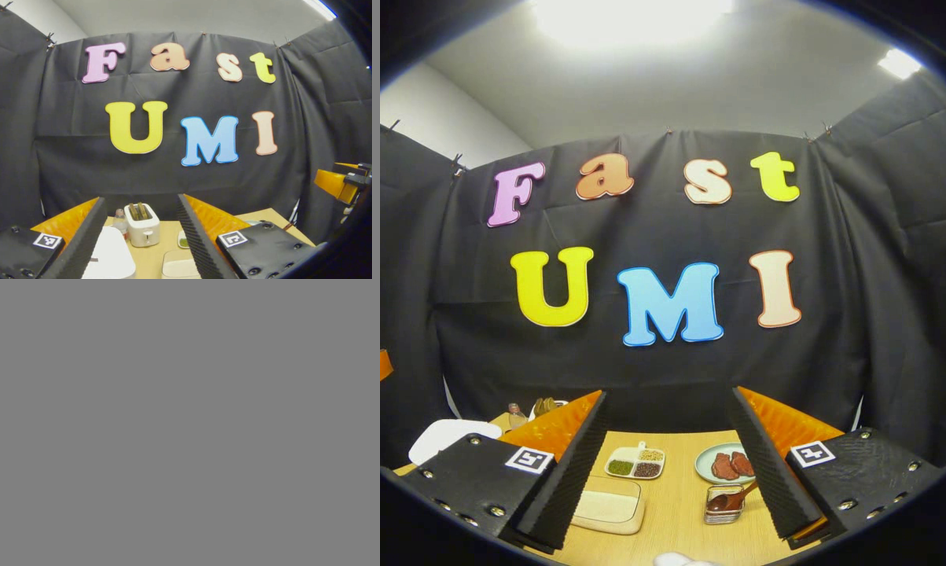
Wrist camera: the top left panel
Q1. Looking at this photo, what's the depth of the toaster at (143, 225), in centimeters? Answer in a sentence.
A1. From the lens, the toaster at (143, 225) is about 60 centimeters away.

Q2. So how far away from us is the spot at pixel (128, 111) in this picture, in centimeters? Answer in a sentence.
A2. Seen from the camera, the spot at pixel (128, 111) lies at a depth of 91 centimeters.

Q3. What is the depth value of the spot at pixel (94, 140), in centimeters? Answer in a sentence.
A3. Looking through the camera, the spot at pixel (94, 140) is about 87 centimeters away.

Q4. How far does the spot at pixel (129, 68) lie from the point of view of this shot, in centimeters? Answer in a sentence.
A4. The range from the camera to the spot at pixel (129, 68) is 94 centimeters.

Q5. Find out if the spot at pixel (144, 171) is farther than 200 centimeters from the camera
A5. no

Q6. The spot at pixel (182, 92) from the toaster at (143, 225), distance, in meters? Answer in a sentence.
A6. The direct distance between the spot at pixel (182, 92) and the toaster at (143, 225) works out to 0.87 meters.

